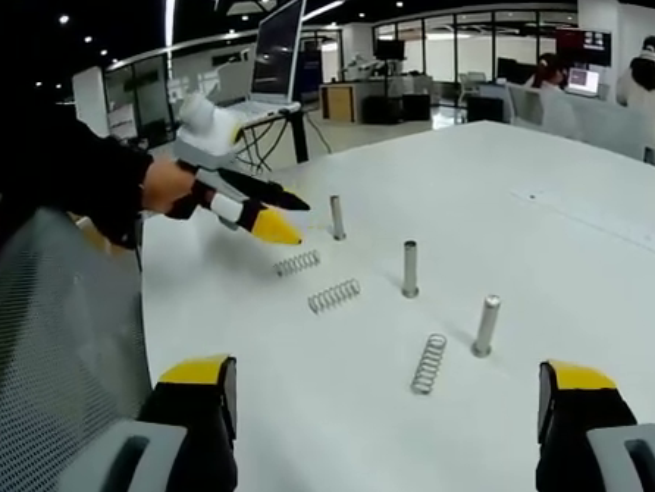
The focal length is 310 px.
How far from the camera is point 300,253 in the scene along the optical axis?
1.289 feet

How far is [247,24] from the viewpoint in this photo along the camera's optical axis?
4765 mm

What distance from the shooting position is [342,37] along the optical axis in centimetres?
524.2

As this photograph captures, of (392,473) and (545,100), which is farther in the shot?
(545,100)

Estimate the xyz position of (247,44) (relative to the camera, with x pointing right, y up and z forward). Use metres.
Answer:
(-1.742, 3.843, 5.036)

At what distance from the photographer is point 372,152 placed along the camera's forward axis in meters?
0.75

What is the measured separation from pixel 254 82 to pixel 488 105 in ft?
13.04

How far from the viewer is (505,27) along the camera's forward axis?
13.093ft

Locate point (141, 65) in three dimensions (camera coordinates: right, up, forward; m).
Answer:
(-3.861, 3.376, 4.559)

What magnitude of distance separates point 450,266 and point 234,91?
5965mm

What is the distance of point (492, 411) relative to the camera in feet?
0.57

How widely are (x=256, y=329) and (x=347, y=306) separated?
0.09 meters

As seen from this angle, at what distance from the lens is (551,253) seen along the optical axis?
0.31 meters

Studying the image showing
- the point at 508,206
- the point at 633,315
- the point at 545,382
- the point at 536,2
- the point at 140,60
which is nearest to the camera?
the point at 545,382

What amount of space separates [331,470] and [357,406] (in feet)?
0.18

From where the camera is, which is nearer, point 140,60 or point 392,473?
point 392,473

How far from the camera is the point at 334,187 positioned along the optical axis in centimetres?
57.0

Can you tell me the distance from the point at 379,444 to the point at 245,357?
5.41 inches

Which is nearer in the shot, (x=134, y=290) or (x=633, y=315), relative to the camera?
(x=633, y=315)

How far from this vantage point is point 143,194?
30.1cm

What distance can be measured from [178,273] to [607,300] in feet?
1.70

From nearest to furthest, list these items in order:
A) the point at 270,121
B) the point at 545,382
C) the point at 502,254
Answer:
the point at 545,382, the point at 502,254, the point at 270,121

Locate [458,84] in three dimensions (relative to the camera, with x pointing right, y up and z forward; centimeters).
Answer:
(238.1, 306.5, 490.9)
